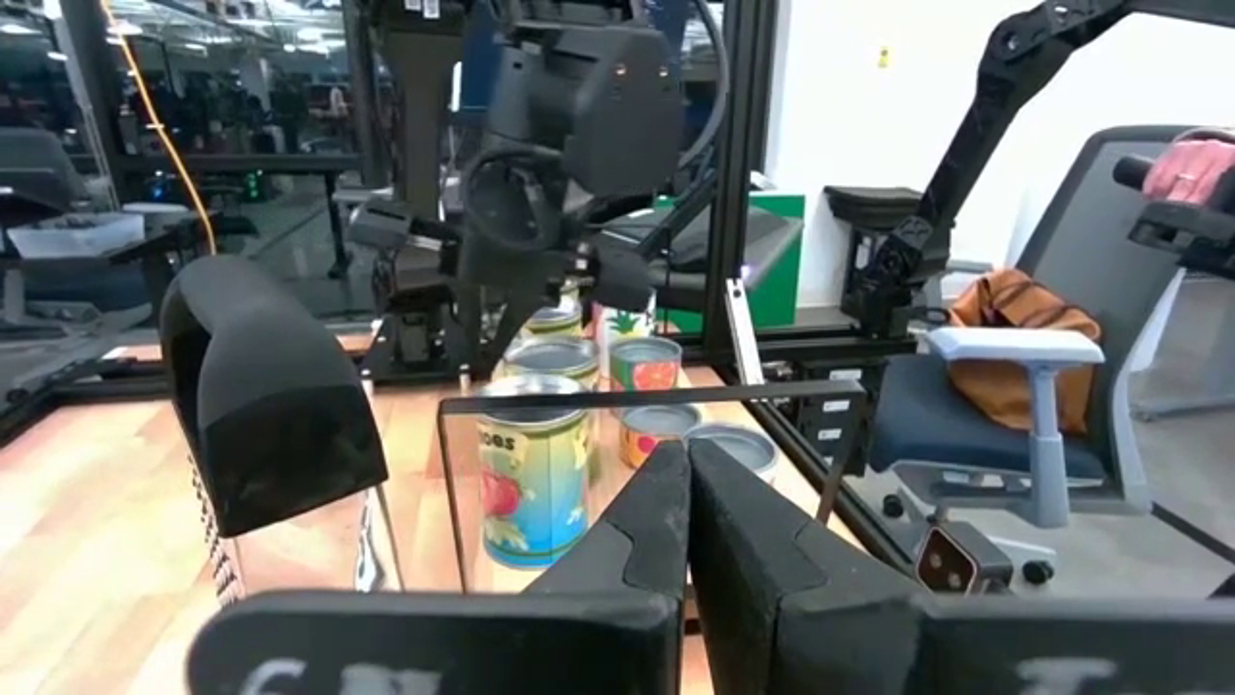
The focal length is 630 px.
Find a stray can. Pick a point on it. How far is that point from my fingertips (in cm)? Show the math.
Where the fingertips would meet: pixel (681, 463), depth ≈ 11.0 cm
Stray can: pixel (645, 358), depth ≈ 53.7 cm
Forward = object depth - fingertip depth = 53.7 - 11.0 = 42.7 cm
Right of the fingertips ≈ 0.9 cm
Down from the fingertips ≈ -1.5 cm
Distance = √(forward² + right² + down²) = √(42.7² + 0.9² + (-1.5)²) = 42.7 cm
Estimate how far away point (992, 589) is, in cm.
36.4
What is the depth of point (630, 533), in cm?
7.0
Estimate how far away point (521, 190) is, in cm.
33.5
